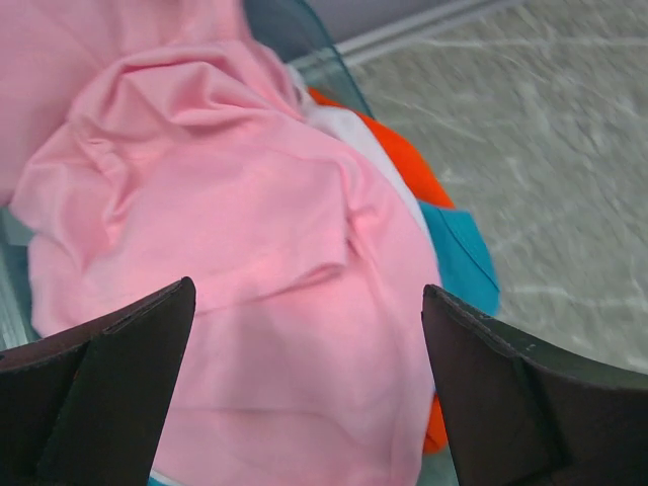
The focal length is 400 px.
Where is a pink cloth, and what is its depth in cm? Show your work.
Position in the image: (180, 166)
Edges: (31, 243), (428, 243)
Span in the image = 428 - 31 = 397 px
Real span: about 22.6 cm
Depth = focal length * real span / span in the image = 400 * 22.6 / 397 = 22.8 cm
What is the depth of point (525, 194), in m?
0.322
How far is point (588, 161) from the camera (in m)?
0.327
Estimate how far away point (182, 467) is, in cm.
20.0
